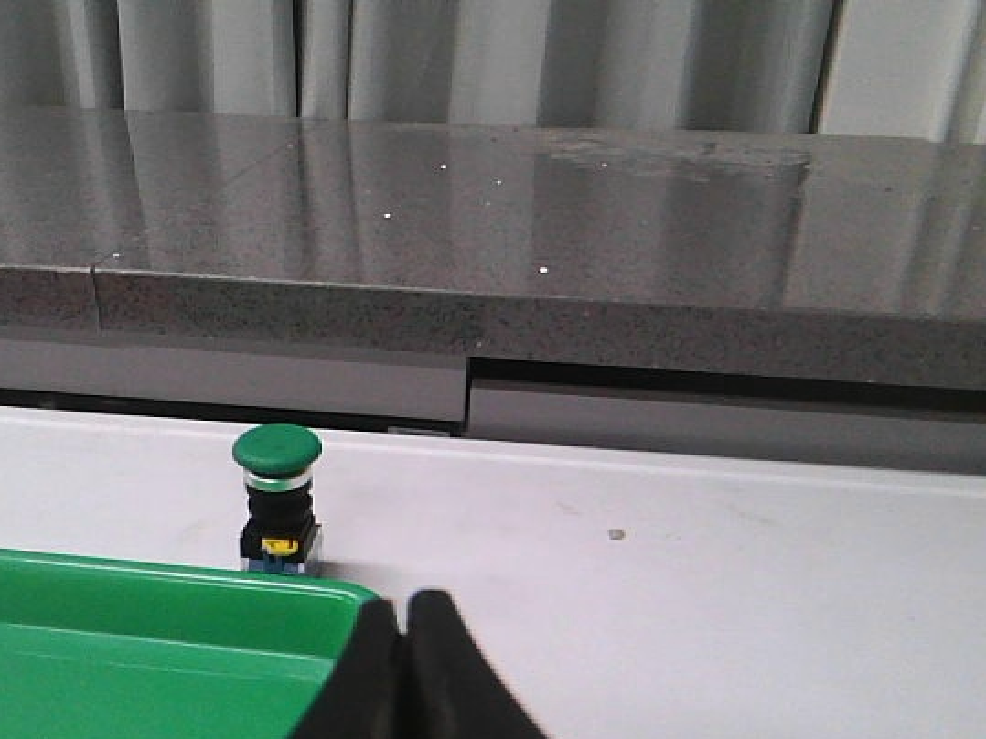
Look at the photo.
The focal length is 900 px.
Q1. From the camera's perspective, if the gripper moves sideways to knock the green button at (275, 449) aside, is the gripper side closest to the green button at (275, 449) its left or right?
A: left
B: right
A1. A

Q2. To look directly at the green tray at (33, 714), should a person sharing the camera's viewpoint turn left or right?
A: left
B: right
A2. A

